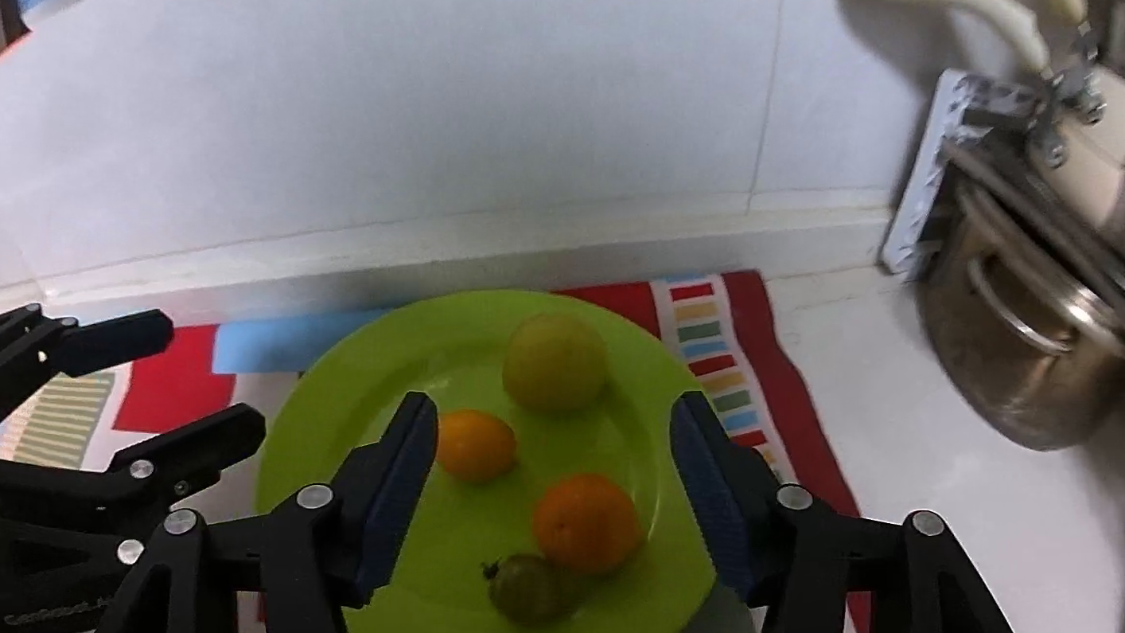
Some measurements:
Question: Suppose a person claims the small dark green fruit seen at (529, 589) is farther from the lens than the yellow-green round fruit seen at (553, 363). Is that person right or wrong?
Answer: wrong

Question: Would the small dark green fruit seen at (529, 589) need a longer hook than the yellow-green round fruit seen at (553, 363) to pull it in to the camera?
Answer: no

